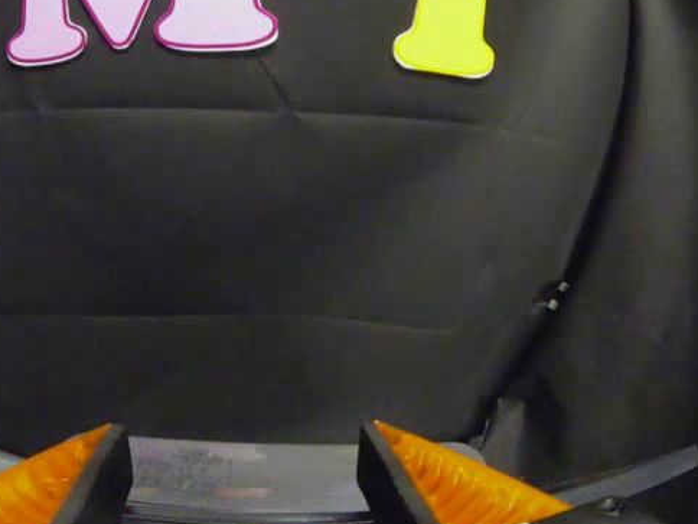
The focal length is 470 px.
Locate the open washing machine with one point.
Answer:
(232, 523)

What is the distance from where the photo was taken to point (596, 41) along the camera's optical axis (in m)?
0.62

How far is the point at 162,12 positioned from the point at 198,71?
0.342 ft

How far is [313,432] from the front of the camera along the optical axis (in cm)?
82.6

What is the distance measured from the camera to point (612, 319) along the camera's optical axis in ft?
2.30

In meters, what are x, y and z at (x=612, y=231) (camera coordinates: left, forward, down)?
(-0.449, 0.707, -0.053)

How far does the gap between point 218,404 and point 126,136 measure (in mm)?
523

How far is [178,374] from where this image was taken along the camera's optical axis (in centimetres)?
71.4

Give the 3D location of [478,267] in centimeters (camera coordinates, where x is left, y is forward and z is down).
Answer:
(-21.4, 75.9, 1.1)

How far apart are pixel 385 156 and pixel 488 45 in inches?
9.93

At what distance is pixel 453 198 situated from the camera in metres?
0.70

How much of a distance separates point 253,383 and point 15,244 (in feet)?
1.51

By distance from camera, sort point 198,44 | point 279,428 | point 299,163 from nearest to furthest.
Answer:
point 198,44 → point 299,163 → point 279,428

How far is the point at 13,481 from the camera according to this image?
86 mm

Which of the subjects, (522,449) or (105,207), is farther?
(522,449)

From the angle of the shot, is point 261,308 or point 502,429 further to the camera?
point 502,429

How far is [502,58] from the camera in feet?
2.04

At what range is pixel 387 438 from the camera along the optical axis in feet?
0.47
